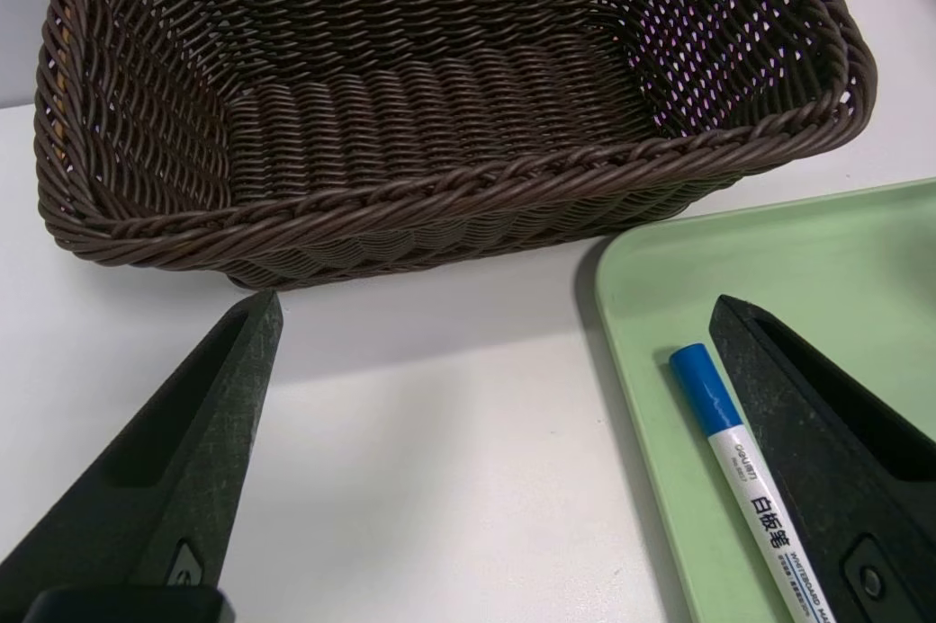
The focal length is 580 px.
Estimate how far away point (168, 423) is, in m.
0.08
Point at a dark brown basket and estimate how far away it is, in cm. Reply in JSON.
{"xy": [292, 142], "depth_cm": 31.0}
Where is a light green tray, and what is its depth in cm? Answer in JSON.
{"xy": [884, 266], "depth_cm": 27.9}
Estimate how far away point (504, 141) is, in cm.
30.9
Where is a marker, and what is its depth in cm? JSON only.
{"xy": [727, 434], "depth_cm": 23.3}
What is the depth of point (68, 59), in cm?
21.5
